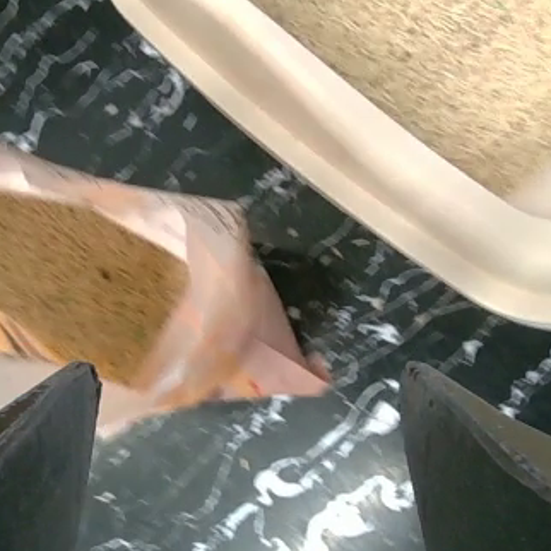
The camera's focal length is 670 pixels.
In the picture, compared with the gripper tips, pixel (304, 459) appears lower.
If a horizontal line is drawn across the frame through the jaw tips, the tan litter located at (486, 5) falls above it.
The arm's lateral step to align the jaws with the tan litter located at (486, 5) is 12.7 centimeters to the right.
